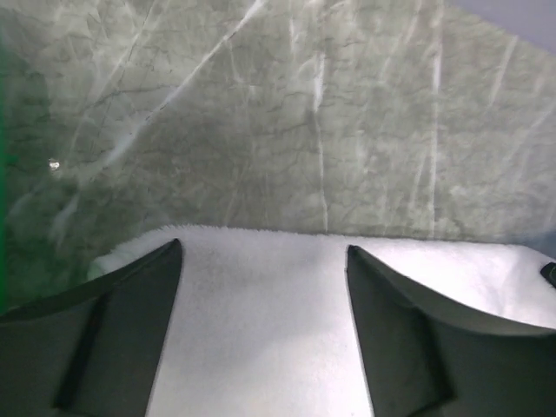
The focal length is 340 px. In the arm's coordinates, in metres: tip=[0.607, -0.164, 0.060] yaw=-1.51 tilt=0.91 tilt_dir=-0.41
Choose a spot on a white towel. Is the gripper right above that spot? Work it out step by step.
White towel: at (261, 342)
Spot straight below the gripper: (242, 242)
Offset right in the picture ≈ 0.010 m
Offset up in the picture ≈ -0.053 m
Picture right, in the arm's axes = (cos(yaw), sin(yaw)) = (cos(-1.51), sin(-1.51)) = (0.061, -0.998)
Picture up, in the arm's axes = (-sin(yaw), cos(yaw)) = (0.998, 0.061)
Move = offset right × picture right + offset up × picture up = 0.010 × (0.061, -0.998) + (-0.053) × (0.998, 0.061) = (-0.052, -0.013) m
New position = tip + move = (0.607, -0.164) + (-0.052, -0.013) = (0.555, -0.177) m
Length of the move = √((-0.052)² + (-0.013)²) = 0.054 m
Lined up (within 0.02 m)? 0.054 ≥ 0.02, so no
